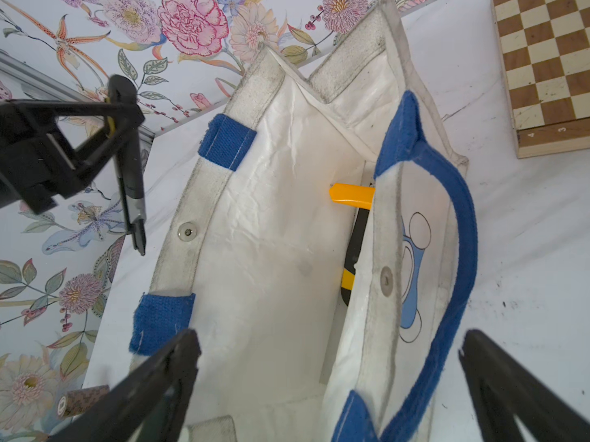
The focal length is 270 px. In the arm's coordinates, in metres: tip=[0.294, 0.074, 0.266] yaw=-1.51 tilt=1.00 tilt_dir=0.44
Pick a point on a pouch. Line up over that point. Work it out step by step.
Pouch: at (276, 212)
Going straight down, the gripper lands at: (377, 343)
Error right in the image: about -0.130 m
Error up in the image: about 0.108 m
Image right, in the arm's axes = (cos(yaw), sin(yaw)) = (cos(-1.51), sin(-1.51)) = (0.061, -0.998)
Image up, in the arm's axes = (-sin(yaw), cos(yaw)) = (0.998, 0.061)
Move = error right * image right + error up * image up = -0.130 * (0.061, -0.998) + 0.108 * (0.998, 0.061) = (0.100, 0.136) m
Goal = tip + move = (0.294, 0.074) + (0.100, 0.136) = (0.394, 0.210) m
Distance to move = sqrt(0.100^2 + 0.136^2) = 0.169 m
Lined up to begin with (within 0.02 m)? 0.169 >= 0.02, so no
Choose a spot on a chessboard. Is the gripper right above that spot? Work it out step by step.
Chessboard: at (580, 53)
Going straight down, the gripper lands at: (377, 343)
Error right in the image: about 0.184 m
Error up in the image: about 0.258 m
Image right, in the arm's axes = (cos(yaw), sin(yaw)) = (cos(-1.51), sin(-1.51)) = (0.061, -0.998)
Image up, in the arm's axes = (-sin(yaw), cos(yaw)) = (0.998, 0.061)
Move = error right * image right + error up * image up = 0.184 * (0.061, -0.998) + 0.258 * (0.998, 0.061) = (0.269, -0.168) m
Goal = tip + move = (0.294, 0.074) + (0.269, -0.168) = (0.563, -0.094) m
Distance to move = sqrt(0.269^2 + (-0.168)^2) = 0.317 m
Lined up (within 0.02 m)? 0.317 >= 0.02, so no
